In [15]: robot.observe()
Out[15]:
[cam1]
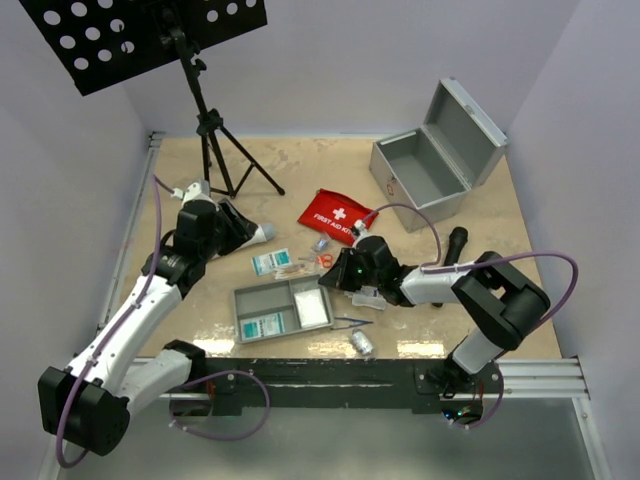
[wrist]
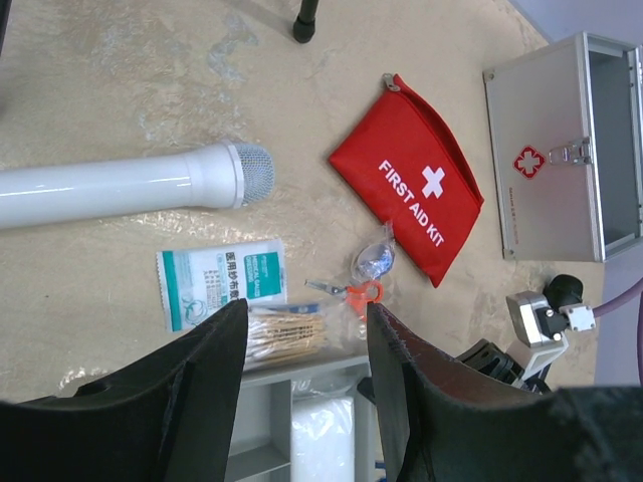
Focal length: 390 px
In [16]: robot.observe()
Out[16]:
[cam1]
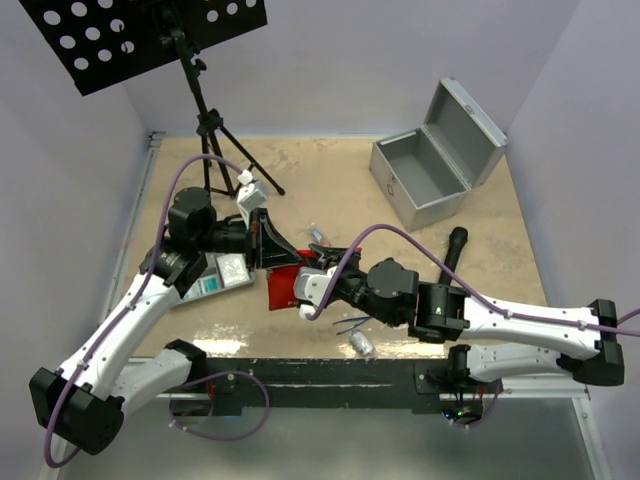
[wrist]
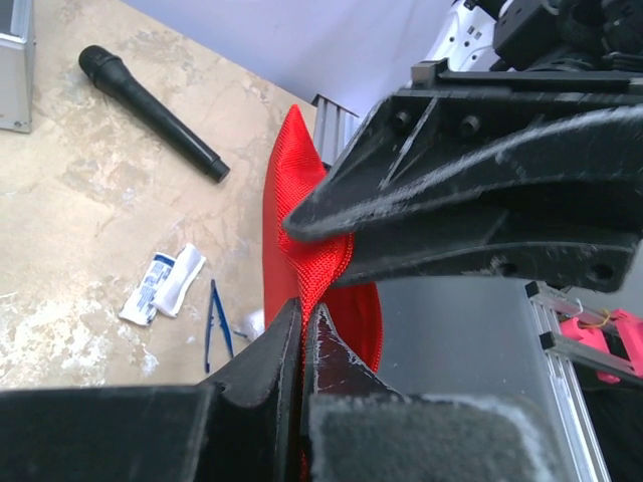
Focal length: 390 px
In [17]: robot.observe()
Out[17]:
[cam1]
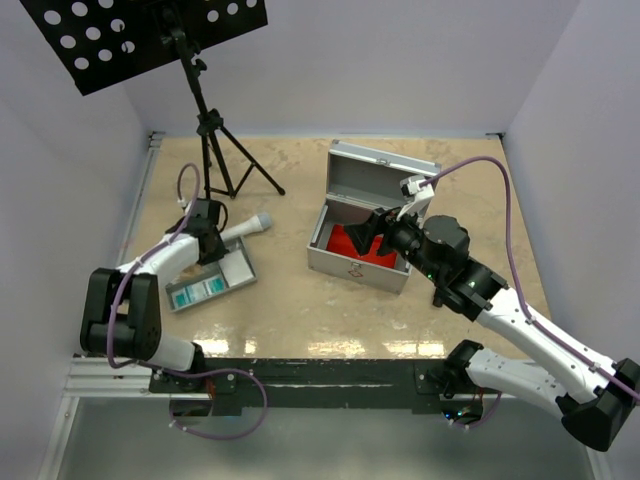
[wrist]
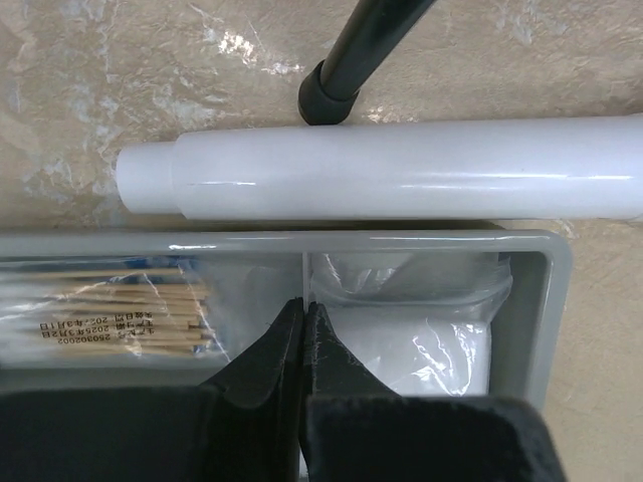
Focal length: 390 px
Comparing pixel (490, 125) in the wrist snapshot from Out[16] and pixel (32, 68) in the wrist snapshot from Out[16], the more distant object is pixel (32, 68) in the wrist snapshot from Out[16].
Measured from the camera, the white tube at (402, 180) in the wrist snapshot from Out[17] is 12.1 cm away.
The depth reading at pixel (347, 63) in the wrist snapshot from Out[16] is 72.8 cm.
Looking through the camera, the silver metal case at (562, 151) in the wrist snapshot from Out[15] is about 43.9 cm away.
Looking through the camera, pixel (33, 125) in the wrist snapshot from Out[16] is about 44.6 cm away.
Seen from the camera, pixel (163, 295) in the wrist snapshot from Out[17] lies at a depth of 15.3 cm.
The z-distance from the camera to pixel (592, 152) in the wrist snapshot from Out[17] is 11.7 cm.
